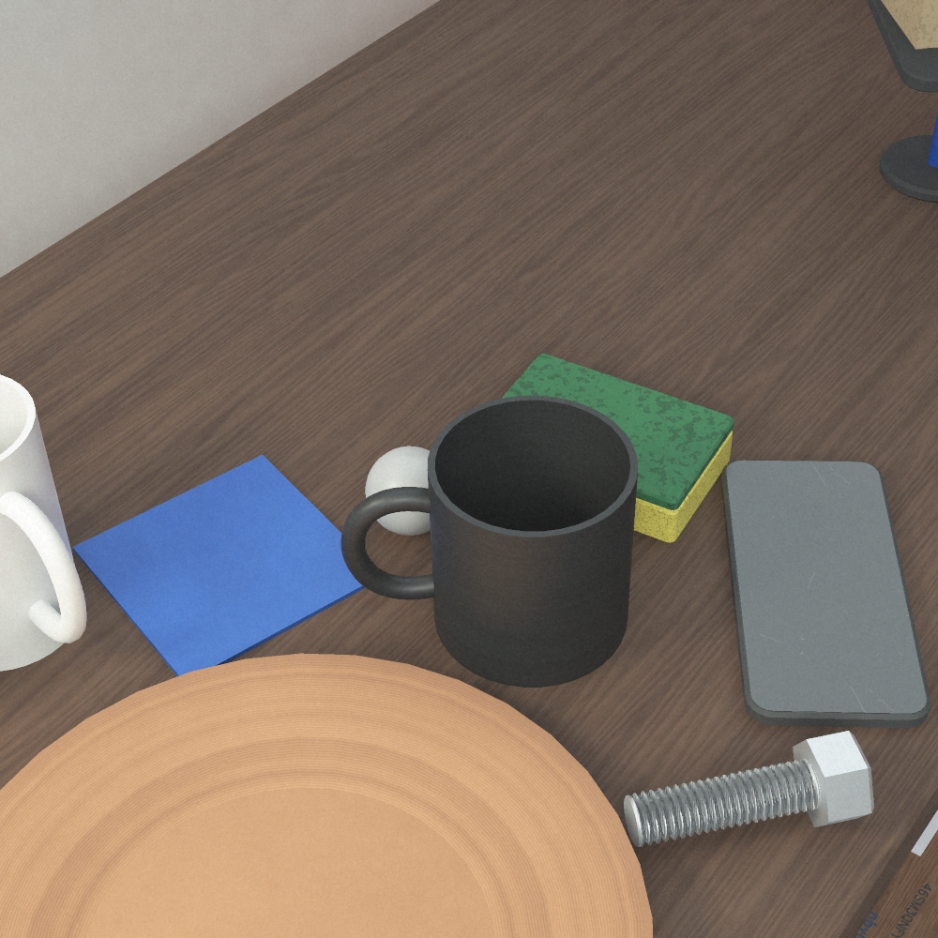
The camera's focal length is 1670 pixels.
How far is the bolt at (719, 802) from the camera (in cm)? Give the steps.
Actual span ~ 9.2 cm
Opposite edges: (627, 822), (871, 770)
Span in the image = sqrt((871 - 627)**2 + (822 - 770)**2) = 249 px
Depth = focal length * actual span / span in the image = 1670 * 9.2 / 249 = 61.7 cm
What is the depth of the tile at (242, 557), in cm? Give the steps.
Actual span ~ 10.0 cm
Opposite edges: (127, 616), (324, 517)
Span in the image = sqrt((324 - 127)**2 + (616 - 517)**2) = 220 px
Depth = focal length * actual span / span in the image = 1670 * 10.0 / 220 = 75.9 cm
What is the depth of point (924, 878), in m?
1.538
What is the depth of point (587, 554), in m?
0.641
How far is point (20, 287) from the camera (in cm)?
89.8
